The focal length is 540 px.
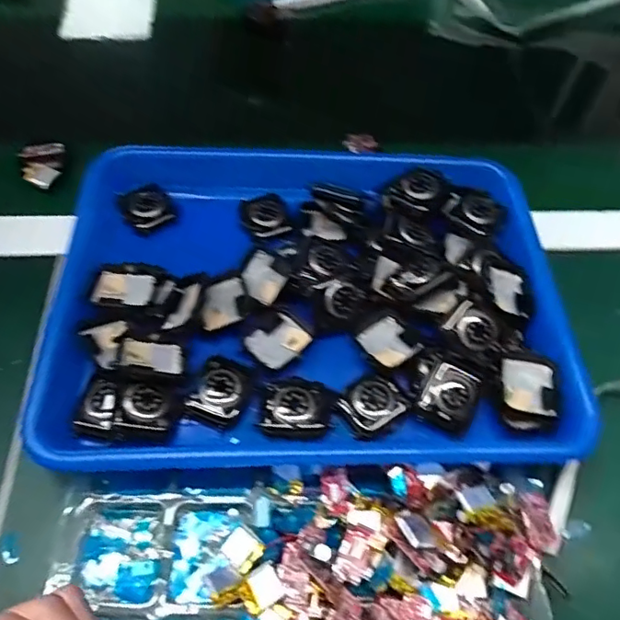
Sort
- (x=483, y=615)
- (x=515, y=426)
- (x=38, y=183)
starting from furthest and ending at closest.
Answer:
(x=38, y=183) > (x=515, y=426) > (x=483, y=615)

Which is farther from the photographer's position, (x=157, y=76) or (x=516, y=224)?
(x=157, y=76)

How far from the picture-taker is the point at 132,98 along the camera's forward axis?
1.019 meters

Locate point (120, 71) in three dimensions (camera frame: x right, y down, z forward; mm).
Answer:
(-344, -432, 969)

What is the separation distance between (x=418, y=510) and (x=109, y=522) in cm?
17.8

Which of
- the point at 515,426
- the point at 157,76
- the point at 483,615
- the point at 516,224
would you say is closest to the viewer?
the point at 483,615

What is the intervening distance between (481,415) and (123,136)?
0.960 m

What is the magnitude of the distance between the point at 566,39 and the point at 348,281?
2.439 ft

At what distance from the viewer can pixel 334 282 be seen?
351 millimetres

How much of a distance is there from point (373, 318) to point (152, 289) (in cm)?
14.9

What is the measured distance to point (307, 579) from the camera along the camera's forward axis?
0.282m

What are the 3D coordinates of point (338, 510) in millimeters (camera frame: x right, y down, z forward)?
(16, 111, 297)

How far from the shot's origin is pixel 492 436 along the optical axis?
0.317 metres

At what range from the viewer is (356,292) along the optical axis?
0.358 metres

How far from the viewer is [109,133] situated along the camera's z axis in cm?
103.7

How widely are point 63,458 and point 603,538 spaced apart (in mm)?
438

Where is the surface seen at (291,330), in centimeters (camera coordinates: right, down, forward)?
(-1.3, 1.4, 36.0)

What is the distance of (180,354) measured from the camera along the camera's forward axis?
1.122 feet

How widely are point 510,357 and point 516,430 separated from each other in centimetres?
4.6

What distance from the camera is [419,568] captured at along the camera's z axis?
0.280 meters

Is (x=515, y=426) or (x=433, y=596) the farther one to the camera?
(x=515, y=426)

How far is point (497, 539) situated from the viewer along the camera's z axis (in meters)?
0.293

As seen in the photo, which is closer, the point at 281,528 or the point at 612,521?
the point at 281,528
